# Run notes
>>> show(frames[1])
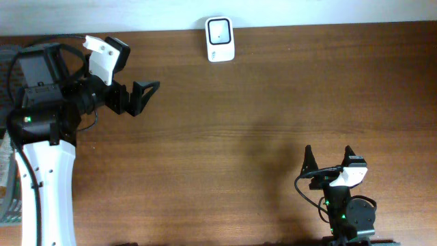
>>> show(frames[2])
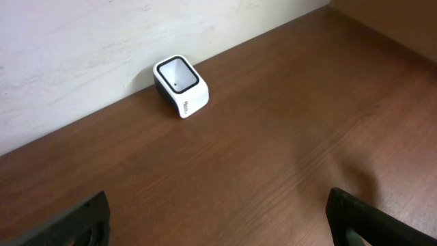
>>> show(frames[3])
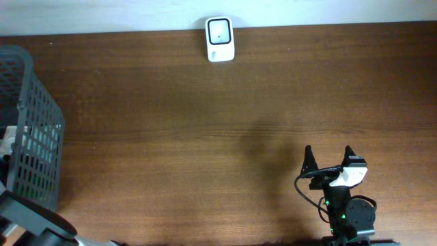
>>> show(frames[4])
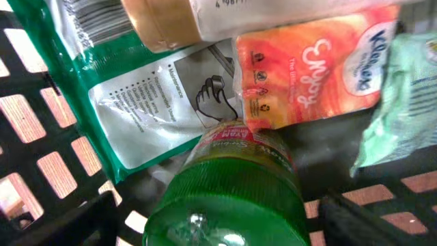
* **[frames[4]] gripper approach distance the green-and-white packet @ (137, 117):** 6.1 centimetres
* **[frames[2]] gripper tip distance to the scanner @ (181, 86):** 43.2 centimetres
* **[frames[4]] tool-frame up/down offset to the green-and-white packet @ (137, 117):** 1.3 centimetres up
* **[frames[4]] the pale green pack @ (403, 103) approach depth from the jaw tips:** 2.5 centimetres
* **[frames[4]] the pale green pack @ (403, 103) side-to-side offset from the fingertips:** 8.6 centimetres to the right
